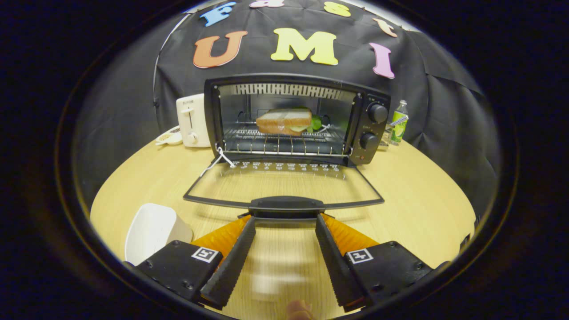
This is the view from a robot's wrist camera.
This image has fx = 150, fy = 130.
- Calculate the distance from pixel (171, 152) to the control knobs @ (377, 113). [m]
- about 0.519 m
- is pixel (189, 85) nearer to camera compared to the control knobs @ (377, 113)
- no
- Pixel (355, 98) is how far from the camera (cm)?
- about 21.1 cm
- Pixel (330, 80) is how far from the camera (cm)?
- about 19.1 cm
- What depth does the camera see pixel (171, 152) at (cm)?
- about 32.5 cm
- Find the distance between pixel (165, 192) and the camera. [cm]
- about 18.8 cm
